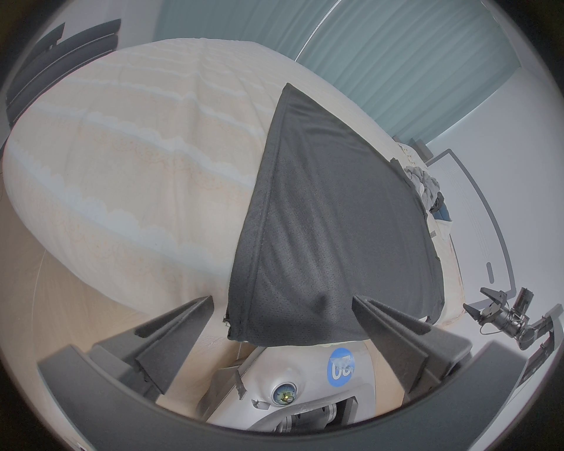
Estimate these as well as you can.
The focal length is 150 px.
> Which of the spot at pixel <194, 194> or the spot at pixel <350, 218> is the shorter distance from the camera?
Looks like the spot at pixel <194, 194>.
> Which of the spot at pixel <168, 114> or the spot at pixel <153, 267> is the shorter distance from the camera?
Looks like the spot at pixel <153, 267>.
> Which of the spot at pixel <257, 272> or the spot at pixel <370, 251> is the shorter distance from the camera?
Looks like the spot at pixel <257, 272>.
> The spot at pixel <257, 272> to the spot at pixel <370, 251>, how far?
Looks like 15.2 cm.
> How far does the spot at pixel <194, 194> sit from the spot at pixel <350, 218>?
Looks like 16.6 cm.
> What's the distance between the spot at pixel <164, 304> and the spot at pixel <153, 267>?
Just about 2.5 cm.
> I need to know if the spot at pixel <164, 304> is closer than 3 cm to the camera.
no
